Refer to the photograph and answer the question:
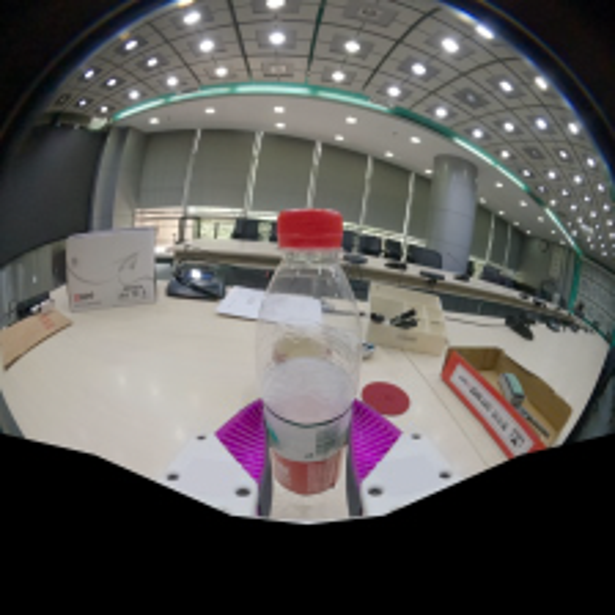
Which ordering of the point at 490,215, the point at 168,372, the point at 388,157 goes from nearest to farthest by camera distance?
the point at 168,372 → the point at 388,157 → the point at 490,215

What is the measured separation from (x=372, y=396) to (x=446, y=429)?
14.5cm

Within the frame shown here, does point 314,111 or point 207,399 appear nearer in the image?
point 207,399

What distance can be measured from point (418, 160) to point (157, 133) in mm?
6066

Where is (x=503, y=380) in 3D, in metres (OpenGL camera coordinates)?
(0.462, -0.176, -0.401)

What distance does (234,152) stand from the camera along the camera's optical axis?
419.7 cm

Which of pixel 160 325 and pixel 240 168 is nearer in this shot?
pixel 160 325

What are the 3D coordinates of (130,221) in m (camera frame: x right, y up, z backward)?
(-3.908, 1.863, -3.880)

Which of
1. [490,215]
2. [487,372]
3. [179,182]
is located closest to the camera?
[487,372]

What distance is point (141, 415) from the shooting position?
243mm

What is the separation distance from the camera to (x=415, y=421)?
1.059 feet

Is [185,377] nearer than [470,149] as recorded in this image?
Yes

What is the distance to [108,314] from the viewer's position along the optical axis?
479 millimetres

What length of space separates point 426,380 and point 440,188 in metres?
4.726

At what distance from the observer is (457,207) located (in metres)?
3.594

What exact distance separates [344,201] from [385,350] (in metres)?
5.353

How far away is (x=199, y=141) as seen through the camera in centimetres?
388.8

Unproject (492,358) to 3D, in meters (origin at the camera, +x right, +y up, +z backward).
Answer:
(0.480, -0.136, -0.475)

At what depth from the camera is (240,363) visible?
420 mm

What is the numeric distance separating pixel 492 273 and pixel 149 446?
487.3 cm

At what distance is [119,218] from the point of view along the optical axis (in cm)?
344.6

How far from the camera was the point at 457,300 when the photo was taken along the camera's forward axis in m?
3.016

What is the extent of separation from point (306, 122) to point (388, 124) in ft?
4.978
